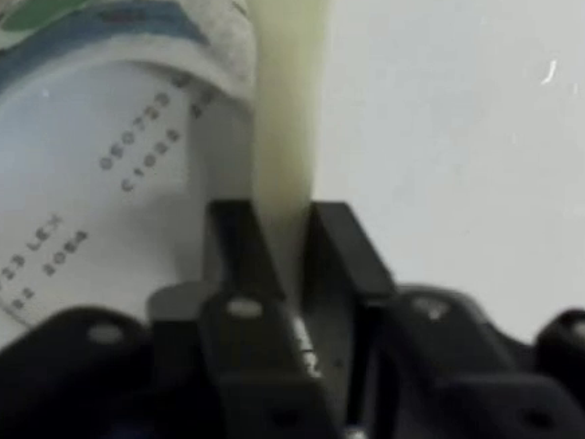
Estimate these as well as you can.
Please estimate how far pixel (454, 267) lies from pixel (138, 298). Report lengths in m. 0.158 m
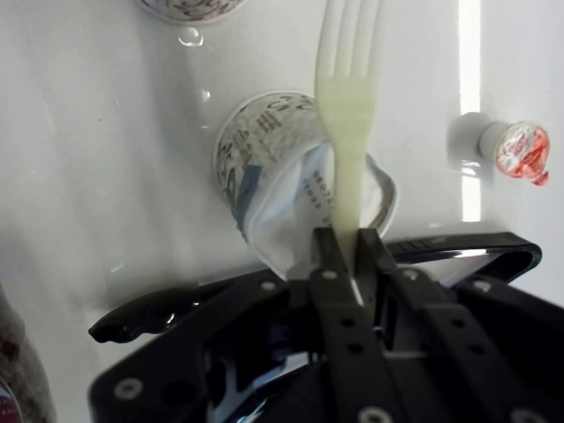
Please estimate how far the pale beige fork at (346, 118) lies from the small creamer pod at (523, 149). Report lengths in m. 0.159 m
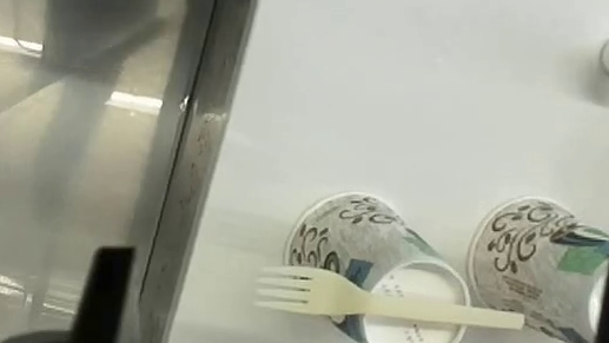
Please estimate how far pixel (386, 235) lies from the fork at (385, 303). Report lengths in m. 0.052 m
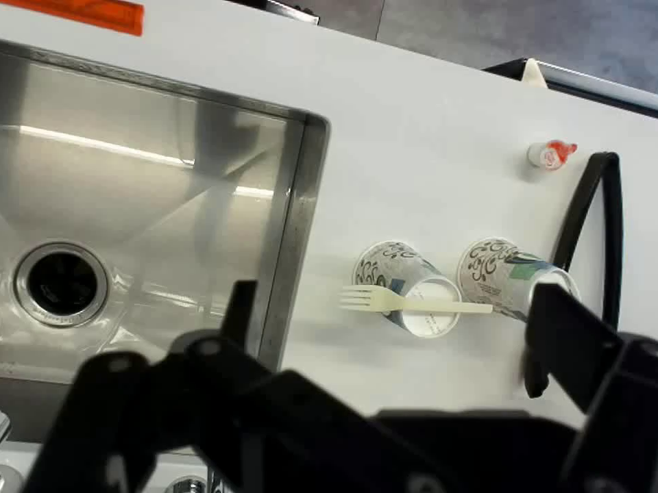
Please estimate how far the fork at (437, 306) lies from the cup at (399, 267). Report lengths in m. 0.056 m
